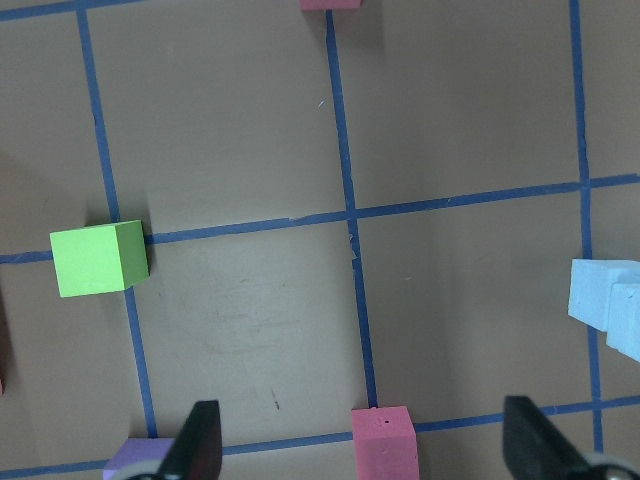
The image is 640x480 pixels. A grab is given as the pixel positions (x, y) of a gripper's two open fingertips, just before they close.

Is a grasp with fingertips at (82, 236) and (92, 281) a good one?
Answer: No

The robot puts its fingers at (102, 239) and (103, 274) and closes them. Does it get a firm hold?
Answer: No

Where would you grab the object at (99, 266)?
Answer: [[101, 211], [103, 300]]

